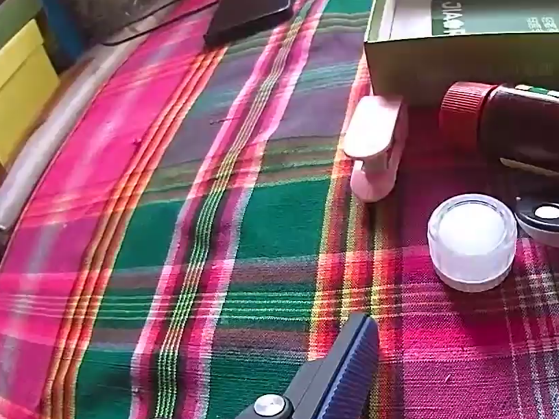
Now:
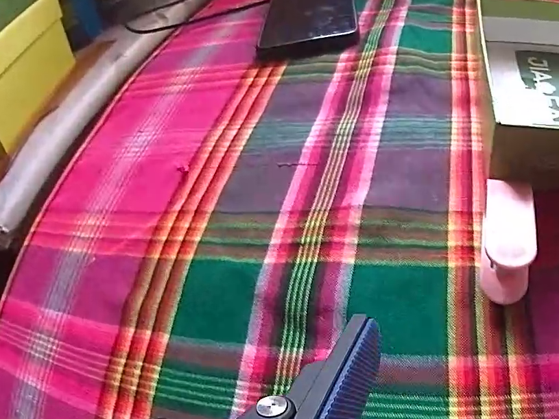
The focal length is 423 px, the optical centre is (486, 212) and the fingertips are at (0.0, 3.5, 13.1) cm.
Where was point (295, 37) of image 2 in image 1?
[236, 21]
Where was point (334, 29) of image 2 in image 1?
[269, 9]
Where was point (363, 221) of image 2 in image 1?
[266, 152]
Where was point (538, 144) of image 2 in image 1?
[412, 58]
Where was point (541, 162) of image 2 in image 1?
[420, 76]
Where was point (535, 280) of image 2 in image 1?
[411, 182]
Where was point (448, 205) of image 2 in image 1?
[341, 129]
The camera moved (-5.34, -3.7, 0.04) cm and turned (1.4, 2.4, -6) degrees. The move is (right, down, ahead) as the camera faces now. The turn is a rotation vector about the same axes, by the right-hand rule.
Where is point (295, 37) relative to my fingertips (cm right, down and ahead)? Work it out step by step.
In image 1: (236, 21)
Lens distortion: too large to triangulate
Depth by eye: about 25.4 cm
Right of the camera: about -13.2 cm
Down from the camera: about -12.1 cm
From the fingertips = (right, down, depth) - fingertips = (-13.2, -12.1, 25.4) - (0.0, 3.5, 13.1) = (-13.2, -15.6, 12.3) cm
Would closing now pinch that exact spot? no
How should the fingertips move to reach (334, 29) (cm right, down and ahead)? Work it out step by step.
In image 1: (269, 9)
Lens distortion: too large to triangulate
Depth by eye: about 26.3 cm
Right of the camera: about -10.6 cm
Down from the camera: about -12.8 cm
From the fingertips = (right, down, depth) - fingertips = (-10.6, -12.8, 26.3) - (0.0, 3.5, 13.1) = (-10.6, -16.3, 13.2) cm
Would closing now pinch that exact spot? no
